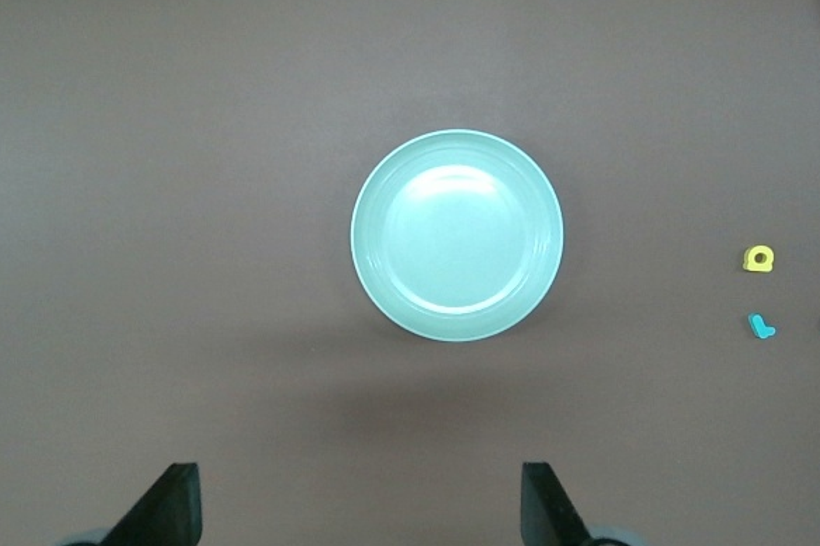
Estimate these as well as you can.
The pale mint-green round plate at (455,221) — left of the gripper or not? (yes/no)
No

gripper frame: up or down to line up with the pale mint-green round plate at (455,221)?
up

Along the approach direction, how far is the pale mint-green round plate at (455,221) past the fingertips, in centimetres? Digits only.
36.9

